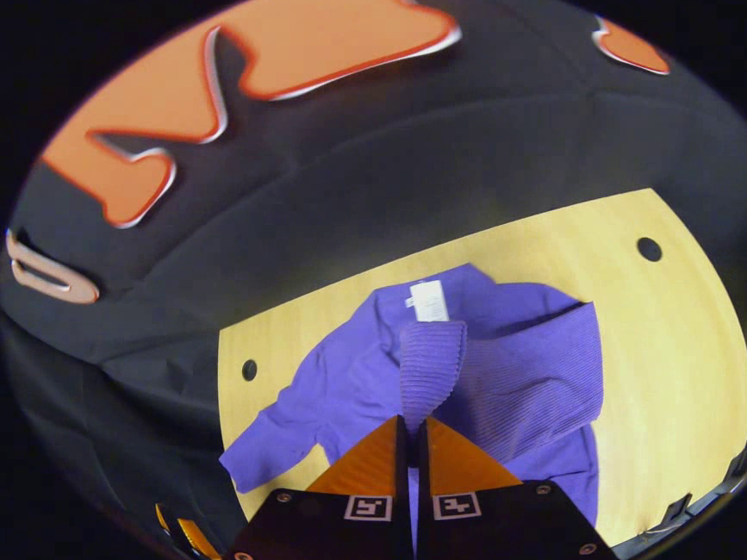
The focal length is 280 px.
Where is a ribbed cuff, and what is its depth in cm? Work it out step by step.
Location: (430, 370)
Opposite edges: (400, 376), (458, 376)
Apparent size = 458 - 400 = 58 px
Physical size ≈ 3.0 cm
Distance from the camera = focal length * physical size / apparent size = 280 * 3.0 / 58 = 14.5 cm
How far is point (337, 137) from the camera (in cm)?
19.8
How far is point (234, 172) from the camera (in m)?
0.193
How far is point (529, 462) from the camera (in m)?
0.282
